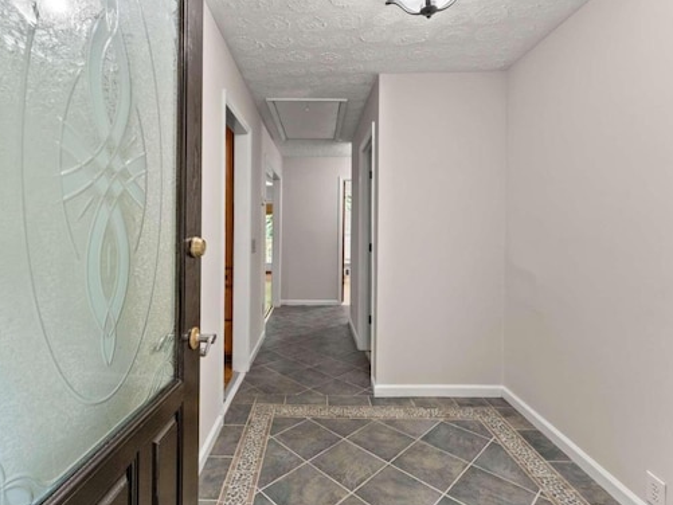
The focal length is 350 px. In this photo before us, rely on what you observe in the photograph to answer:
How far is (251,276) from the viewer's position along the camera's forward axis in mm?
3156

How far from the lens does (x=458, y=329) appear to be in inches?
109

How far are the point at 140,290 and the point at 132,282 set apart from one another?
0.13 feet

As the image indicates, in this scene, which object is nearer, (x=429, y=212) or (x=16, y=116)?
(x=16, y=116)

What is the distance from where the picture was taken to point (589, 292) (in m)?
1.95

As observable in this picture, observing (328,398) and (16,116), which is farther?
(328,398)

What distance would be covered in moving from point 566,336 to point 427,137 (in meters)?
1.58

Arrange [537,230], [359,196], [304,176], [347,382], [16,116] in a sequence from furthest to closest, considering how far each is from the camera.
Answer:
[304,176] → [359,196] → [347,382] → [537,230] → [16,116]

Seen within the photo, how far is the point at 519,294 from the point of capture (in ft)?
8.43

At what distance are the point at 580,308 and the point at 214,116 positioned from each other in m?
2.29

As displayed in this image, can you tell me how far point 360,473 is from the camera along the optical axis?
73.6 inches

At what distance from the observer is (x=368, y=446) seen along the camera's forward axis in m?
2.10

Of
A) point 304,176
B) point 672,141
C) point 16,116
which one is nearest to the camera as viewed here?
point 16,116

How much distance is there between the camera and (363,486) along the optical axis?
178cm

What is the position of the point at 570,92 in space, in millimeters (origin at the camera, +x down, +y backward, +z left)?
(-894, -2036, -1284)

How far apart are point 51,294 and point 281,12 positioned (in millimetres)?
1856

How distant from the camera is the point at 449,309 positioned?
2.77 metres

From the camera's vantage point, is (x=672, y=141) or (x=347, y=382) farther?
(x=347, y=382)

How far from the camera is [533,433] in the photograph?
2324 mm

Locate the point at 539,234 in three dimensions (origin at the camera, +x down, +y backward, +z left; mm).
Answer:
(-120, -2340, -1268)

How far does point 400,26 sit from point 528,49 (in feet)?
3.08

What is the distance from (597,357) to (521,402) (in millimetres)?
823

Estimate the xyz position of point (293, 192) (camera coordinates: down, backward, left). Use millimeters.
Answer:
(-1003, -5821, 740)
